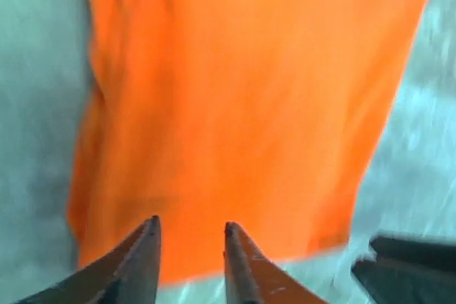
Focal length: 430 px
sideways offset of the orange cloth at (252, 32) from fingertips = Right by 25 millimetres.
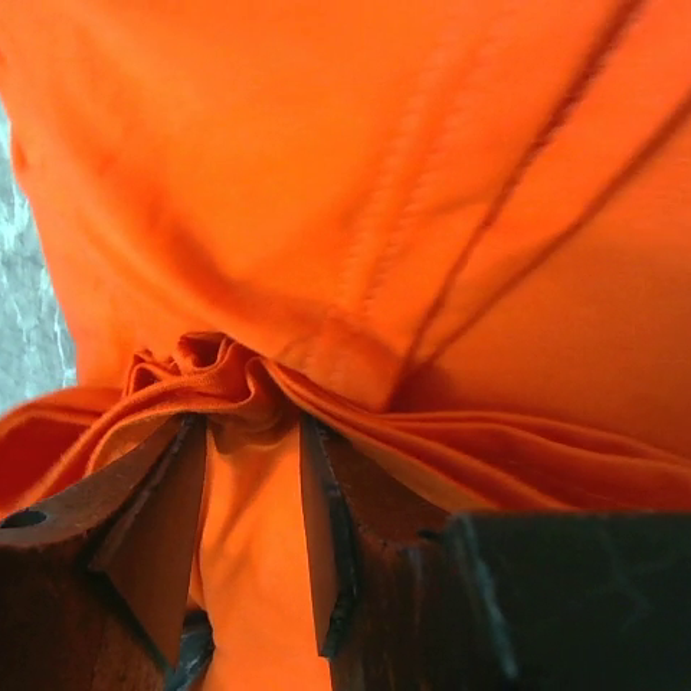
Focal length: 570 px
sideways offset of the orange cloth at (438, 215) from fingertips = Right by 34 millimetres.
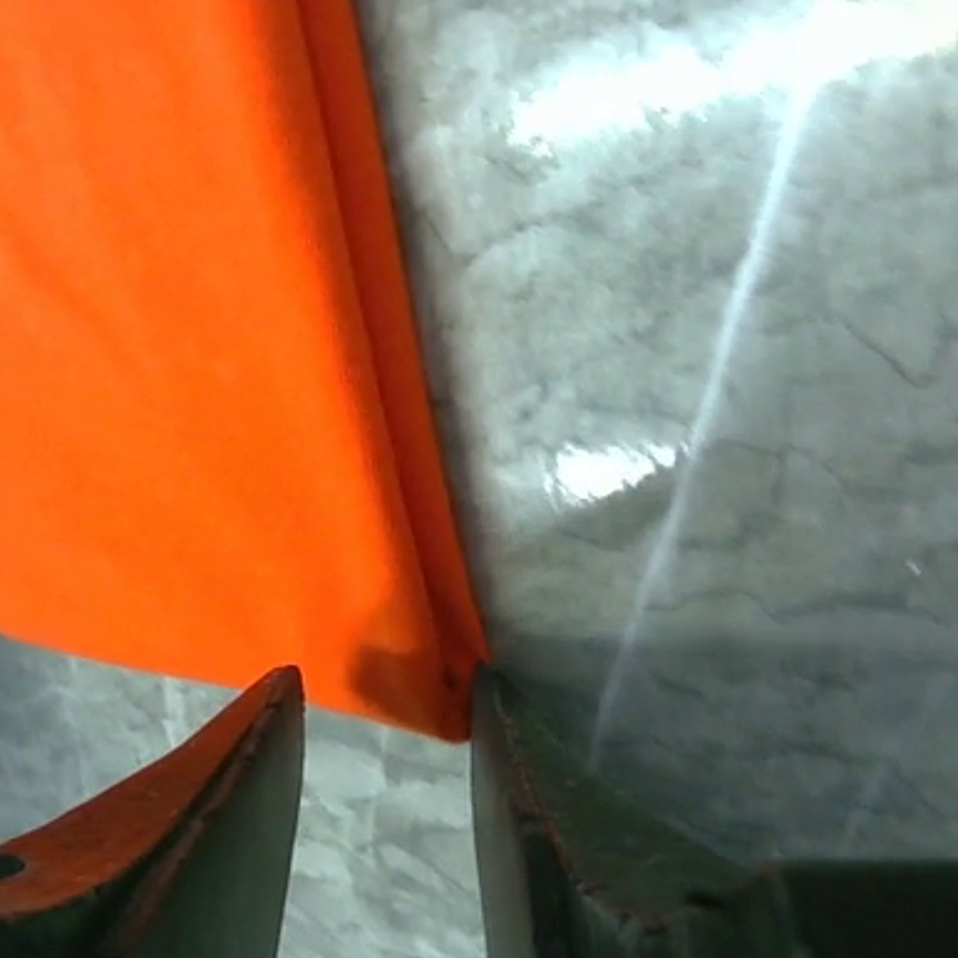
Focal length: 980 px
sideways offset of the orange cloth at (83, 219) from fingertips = Left by 49 millimetres.
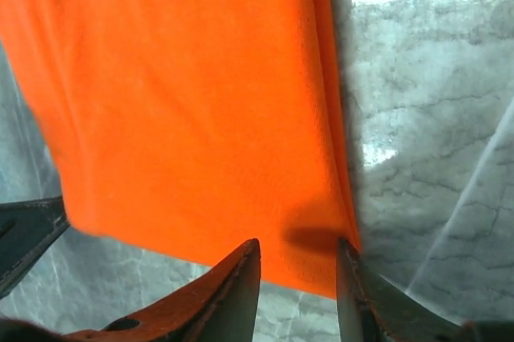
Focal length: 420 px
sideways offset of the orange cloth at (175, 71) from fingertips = Left by 47 millimetres.
